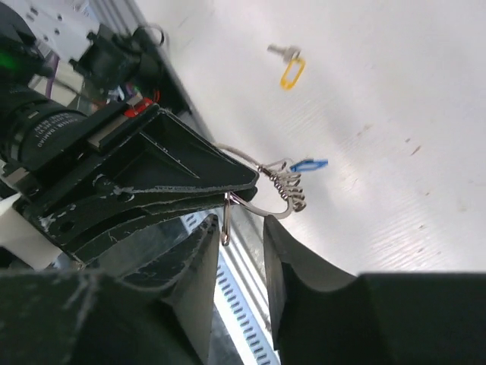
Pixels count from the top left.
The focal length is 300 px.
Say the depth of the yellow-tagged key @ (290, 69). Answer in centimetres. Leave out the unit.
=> 44.6
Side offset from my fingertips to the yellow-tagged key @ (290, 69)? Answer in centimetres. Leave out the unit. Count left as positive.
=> -7.1
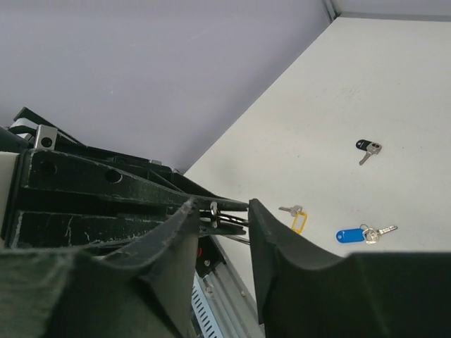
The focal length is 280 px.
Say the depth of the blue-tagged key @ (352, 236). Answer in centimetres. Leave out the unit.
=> 46.6
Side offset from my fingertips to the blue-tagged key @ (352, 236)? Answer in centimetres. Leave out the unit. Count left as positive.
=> -21.7
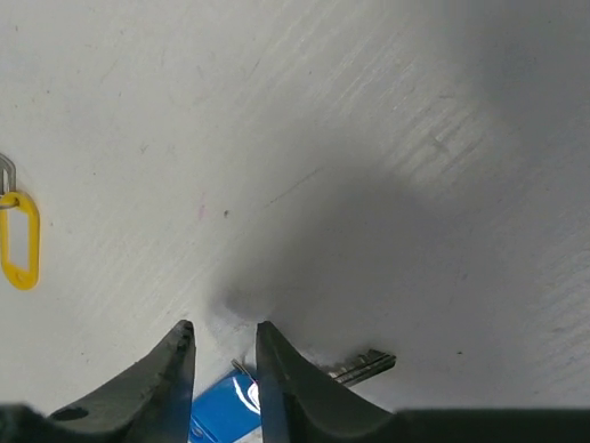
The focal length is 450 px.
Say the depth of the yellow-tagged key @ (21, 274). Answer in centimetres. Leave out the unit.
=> 21.3
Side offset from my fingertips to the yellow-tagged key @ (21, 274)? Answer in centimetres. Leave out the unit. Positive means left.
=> +9.9
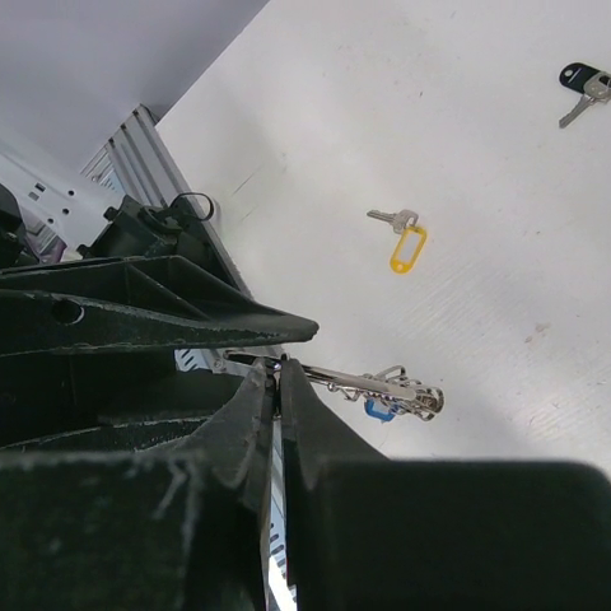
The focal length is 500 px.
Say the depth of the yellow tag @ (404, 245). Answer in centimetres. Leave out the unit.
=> 47.6
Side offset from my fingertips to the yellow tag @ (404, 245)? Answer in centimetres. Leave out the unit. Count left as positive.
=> -11.7
